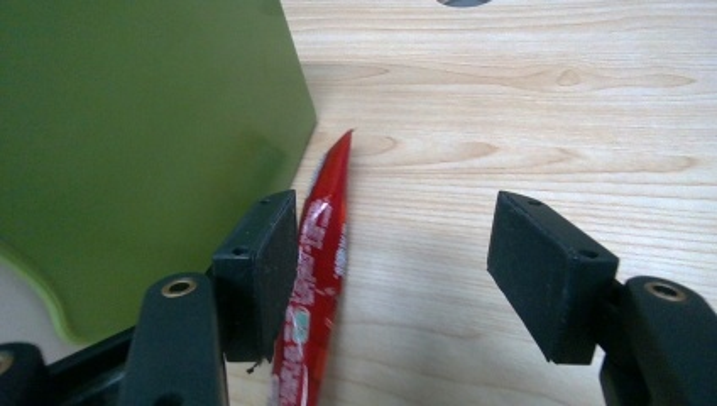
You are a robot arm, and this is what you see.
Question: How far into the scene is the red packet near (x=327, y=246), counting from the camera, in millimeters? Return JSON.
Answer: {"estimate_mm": 154}

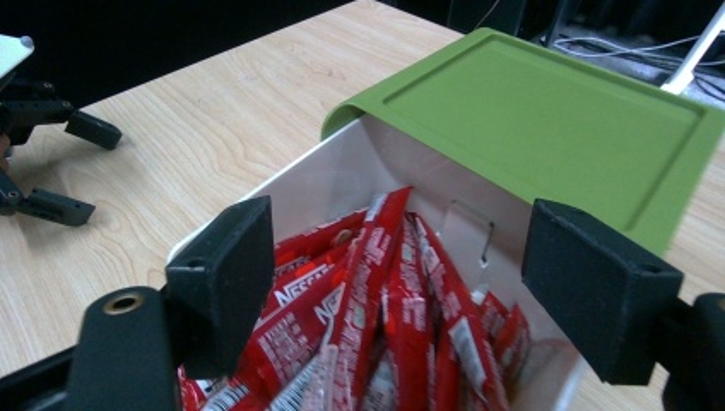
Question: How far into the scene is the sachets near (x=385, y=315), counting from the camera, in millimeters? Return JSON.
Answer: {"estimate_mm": 163}

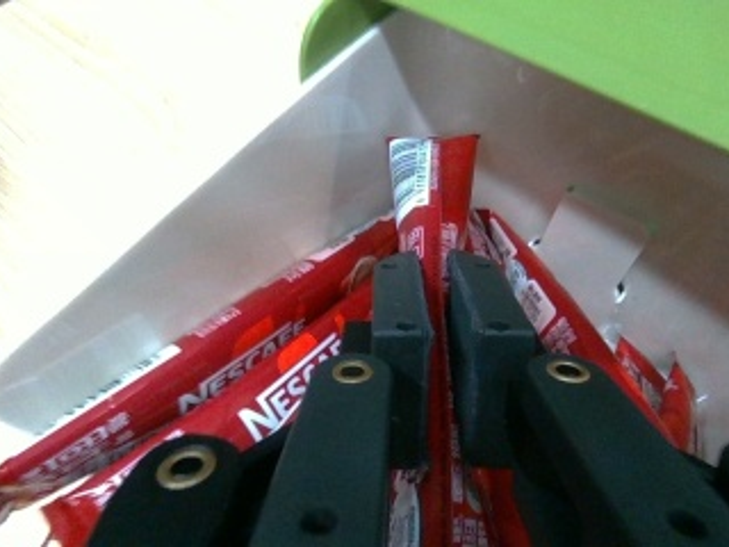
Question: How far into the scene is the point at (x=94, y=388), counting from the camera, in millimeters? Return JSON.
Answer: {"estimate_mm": 100}

